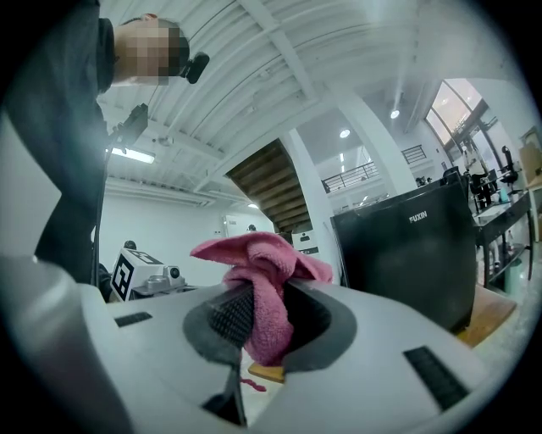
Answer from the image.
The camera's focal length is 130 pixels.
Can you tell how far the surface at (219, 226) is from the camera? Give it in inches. 146.8 inches
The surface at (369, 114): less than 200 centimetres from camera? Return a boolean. true
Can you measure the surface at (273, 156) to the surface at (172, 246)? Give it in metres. 2.885 metres
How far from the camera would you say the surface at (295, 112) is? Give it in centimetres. 142.3 centimetres
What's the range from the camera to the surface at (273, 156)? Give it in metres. 2.308 metres
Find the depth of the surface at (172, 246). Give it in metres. 2.429 metres
